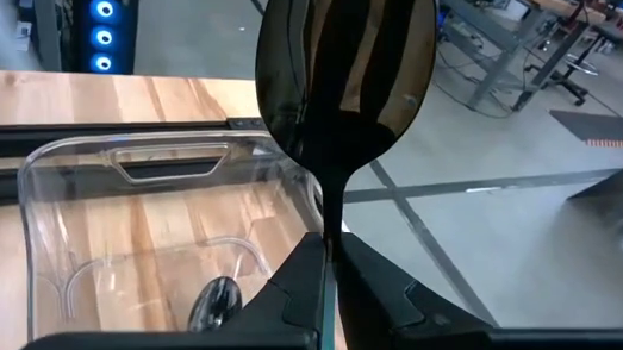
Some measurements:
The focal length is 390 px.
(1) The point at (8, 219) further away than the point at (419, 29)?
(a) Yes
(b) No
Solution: (a)
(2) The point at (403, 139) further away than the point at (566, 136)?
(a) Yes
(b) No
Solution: (b)
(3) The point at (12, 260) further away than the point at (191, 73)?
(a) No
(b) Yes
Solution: (a)
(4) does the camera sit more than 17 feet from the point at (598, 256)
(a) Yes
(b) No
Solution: (b)
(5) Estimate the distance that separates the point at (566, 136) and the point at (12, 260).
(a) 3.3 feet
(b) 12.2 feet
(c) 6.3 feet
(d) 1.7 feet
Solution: (b)
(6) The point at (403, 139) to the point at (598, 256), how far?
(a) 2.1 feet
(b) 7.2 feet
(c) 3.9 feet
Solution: (c)
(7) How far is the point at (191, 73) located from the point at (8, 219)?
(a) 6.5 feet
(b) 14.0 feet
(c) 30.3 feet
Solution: (a)
